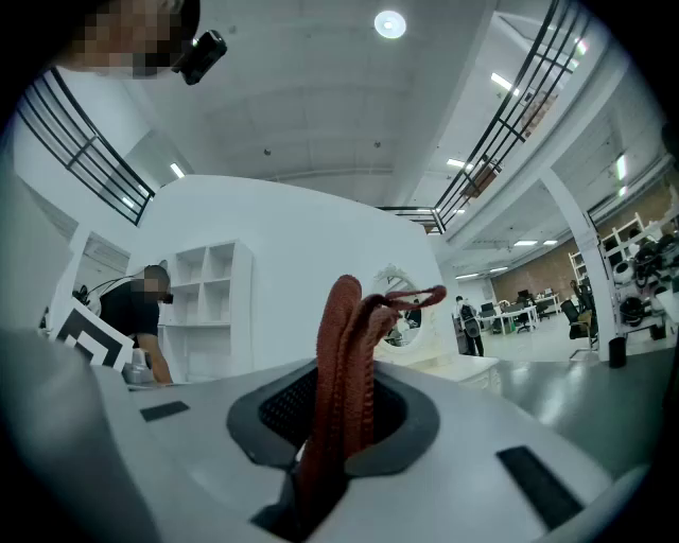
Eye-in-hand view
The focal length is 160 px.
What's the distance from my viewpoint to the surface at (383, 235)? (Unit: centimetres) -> 143
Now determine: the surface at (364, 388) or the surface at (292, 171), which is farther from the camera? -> surface at (292, 171)
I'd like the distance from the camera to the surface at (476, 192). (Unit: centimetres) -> 232
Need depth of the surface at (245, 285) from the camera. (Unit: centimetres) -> 114
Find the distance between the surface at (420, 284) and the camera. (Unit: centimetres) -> 127
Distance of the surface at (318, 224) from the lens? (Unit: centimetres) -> 144
